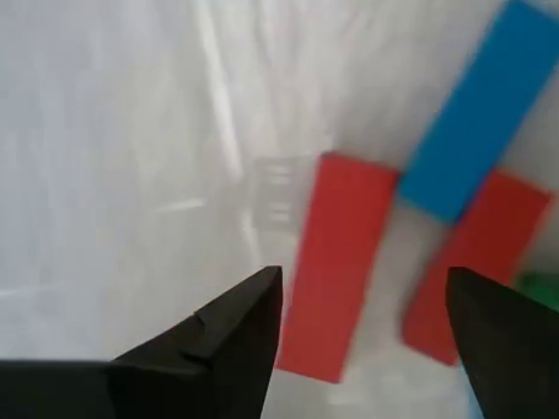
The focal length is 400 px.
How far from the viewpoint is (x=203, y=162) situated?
16.7 cm

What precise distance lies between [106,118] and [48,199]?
0.152 feet

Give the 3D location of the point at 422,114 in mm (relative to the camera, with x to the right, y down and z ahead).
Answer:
(54, -36, 147)

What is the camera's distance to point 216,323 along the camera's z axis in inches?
2.91

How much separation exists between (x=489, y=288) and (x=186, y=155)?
0.126 meters

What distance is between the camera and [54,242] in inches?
7.37

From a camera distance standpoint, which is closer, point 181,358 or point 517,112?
point 181,358

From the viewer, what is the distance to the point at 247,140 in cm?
16.1

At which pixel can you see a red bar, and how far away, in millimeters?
(337,264), 144 millimeters

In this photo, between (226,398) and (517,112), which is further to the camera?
(517,112)

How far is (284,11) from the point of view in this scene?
0.149m

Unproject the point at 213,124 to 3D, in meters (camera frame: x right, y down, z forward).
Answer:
(-0.026, -0.034, 0.163)

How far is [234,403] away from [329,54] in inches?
4.89

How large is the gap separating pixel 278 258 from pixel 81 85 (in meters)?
0.107

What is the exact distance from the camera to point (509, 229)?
0.129 metres

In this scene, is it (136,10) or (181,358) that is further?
(136,10)

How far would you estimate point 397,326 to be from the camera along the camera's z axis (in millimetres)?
164

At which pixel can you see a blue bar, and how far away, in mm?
(484,108), 123 mm

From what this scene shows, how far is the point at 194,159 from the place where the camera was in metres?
0.167
